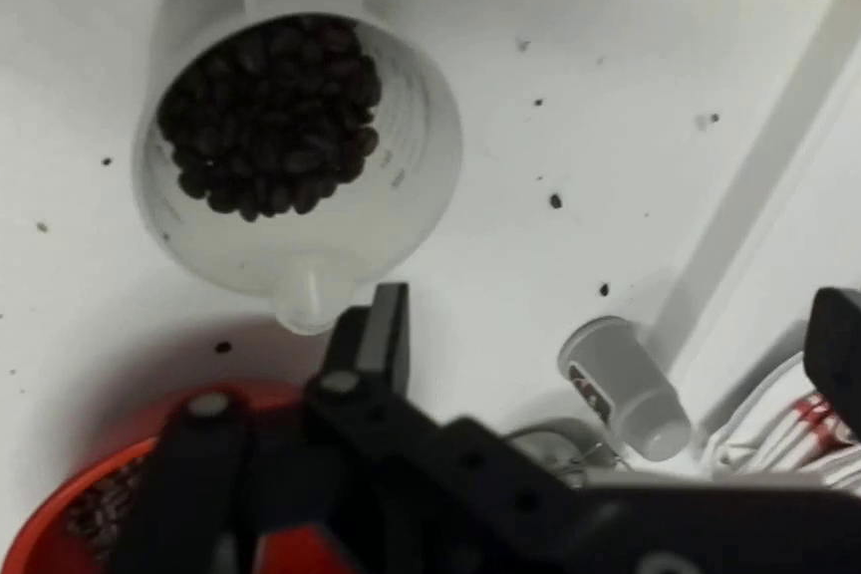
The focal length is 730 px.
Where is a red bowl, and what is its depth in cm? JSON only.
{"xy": [34, 521], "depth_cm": 24.4}
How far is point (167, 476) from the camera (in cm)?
9.3
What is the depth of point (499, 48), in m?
0.285
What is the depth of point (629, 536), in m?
0.077
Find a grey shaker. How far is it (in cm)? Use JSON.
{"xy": [625, 385], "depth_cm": 36.1}
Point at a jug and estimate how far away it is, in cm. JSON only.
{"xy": [419, 137], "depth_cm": 21.3}
